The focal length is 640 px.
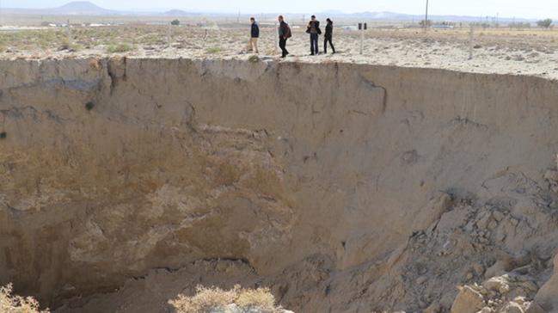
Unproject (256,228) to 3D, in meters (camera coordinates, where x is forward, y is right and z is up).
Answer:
(13.62, -0.47, -1.52)

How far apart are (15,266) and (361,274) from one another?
327 inches

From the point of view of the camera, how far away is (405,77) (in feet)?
38.2

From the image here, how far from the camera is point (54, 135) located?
13.7m

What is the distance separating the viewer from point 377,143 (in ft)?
38.5

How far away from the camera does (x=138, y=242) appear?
572 inches

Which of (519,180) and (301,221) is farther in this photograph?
(301,221)

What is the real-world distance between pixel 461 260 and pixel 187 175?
23.4 ft

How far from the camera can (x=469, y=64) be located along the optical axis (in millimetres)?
12117

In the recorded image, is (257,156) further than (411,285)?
Yes

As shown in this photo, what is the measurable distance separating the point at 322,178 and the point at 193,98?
3.32 meters

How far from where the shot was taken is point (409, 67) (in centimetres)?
1166

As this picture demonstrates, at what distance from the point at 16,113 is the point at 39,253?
10.5 feet

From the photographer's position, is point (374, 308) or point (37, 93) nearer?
point (374, 308)

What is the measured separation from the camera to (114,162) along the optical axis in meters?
13.9

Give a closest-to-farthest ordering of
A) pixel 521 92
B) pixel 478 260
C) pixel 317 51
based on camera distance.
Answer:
pixel 478 260 < pixel 521 92 < pixel 317 51

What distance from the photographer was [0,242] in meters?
14.2

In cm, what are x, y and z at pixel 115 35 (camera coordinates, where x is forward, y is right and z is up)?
(2189, -557, 412)

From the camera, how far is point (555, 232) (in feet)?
25.6

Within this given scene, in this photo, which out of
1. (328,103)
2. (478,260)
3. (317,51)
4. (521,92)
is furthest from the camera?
(317,51)

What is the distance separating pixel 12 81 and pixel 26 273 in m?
4.32

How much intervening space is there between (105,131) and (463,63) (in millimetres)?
7549

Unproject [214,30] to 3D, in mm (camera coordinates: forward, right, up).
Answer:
(25969, -2608, 5095)
